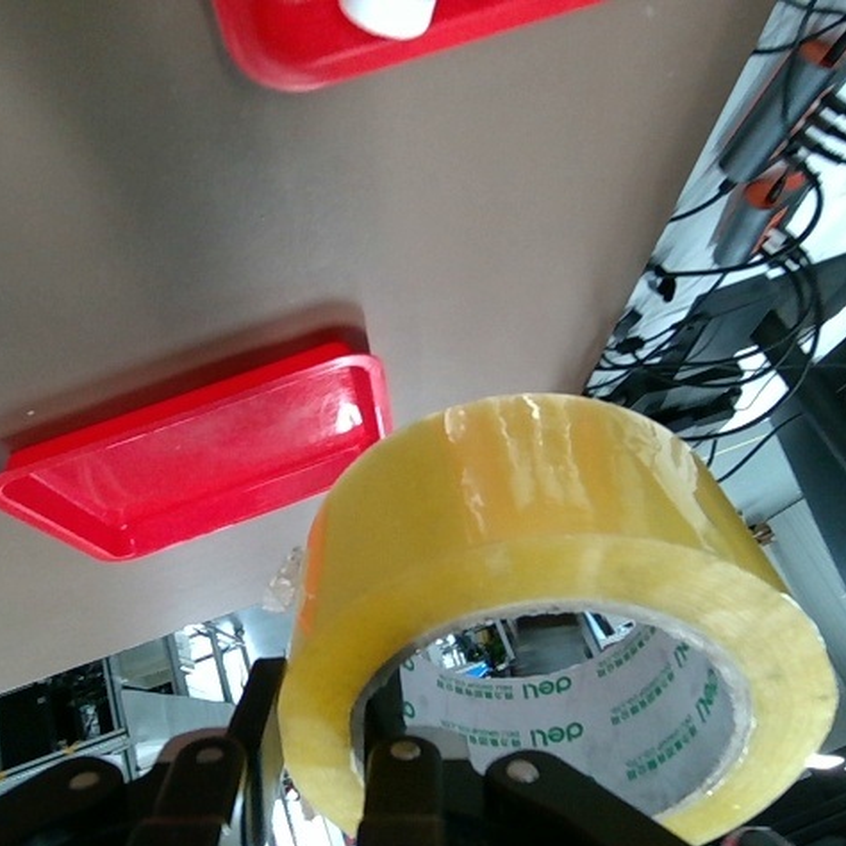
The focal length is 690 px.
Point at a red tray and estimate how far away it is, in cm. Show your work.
Location: (215, 456)
Edges: (25, 522), (386, 397)
Apparent size = √((386 − 25)² + (522 − 397)²) = 382 px
Actual size ≈ 34.0 cm
Distance from the camera = focal length × actual size ÷ apparent size = 690 × 34.0 ÷ 382 = 61.4 cm
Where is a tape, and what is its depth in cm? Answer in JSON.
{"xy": [516, 504], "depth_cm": 11.3}
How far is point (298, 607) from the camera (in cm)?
13.7
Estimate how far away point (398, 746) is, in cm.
11.8
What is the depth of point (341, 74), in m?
0.32
